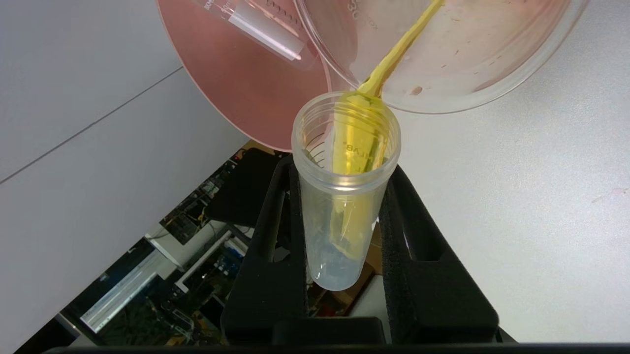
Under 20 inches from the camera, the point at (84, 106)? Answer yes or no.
yes

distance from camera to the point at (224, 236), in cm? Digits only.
269.3

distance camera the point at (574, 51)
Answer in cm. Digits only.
15.9

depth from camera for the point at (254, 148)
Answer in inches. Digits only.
56.9

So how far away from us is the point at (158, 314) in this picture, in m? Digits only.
2.395

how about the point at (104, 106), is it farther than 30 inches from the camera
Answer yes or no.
no

